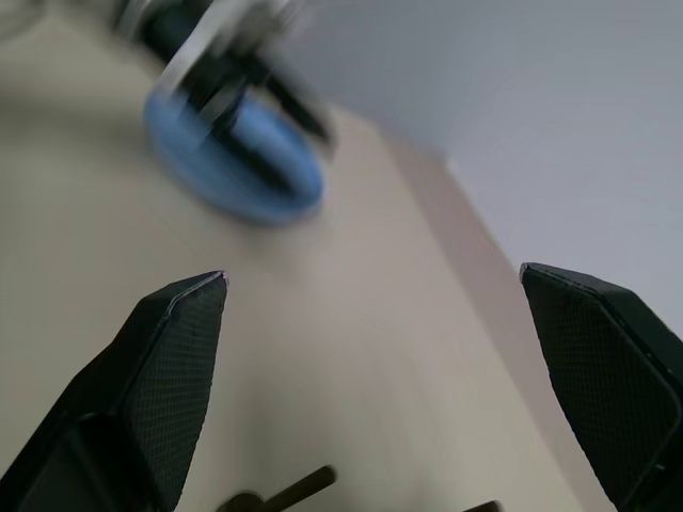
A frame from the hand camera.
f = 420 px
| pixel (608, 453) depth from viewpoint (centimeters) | 7.0 |
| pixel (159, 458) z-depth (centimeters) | 6.6 |
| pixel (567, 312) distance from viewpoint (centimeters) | 8.2 |
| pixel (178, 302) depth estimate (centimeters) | 7.6 |
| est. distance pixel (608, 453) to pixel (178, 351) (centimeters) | 7.6 |
